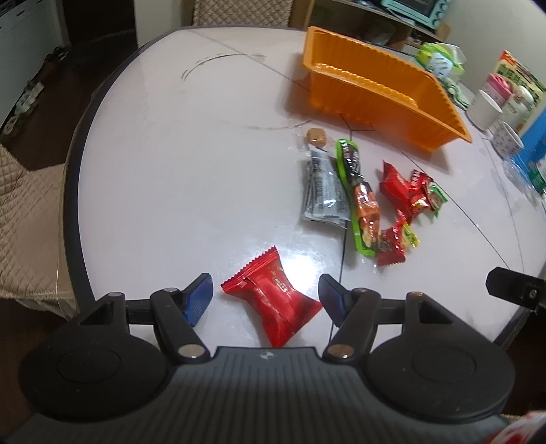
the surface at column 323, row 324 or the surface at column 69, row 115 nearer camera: the surface at column 323, row 324
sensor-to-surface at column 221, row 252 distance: 211 millimetres
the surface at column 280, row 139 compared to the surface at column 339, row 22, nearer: the surface at column 280, row 139
